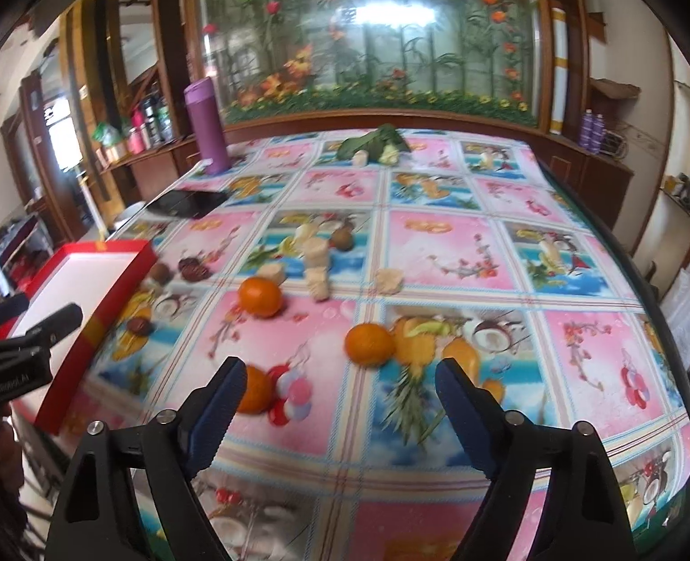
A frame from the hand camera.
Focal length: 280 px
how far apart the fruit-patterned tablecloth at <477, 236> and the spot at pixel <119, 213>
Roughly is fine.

244 centimeters

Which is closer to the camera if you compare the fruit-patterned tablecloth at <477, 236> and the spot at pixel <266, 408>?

the spot at pixel <266, 408>

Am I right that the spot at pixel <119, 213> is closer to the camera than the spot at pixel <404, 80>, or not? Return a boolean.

false

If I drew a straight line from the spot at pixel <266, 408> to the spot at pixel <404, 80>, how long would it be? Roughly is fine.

141 centimeters

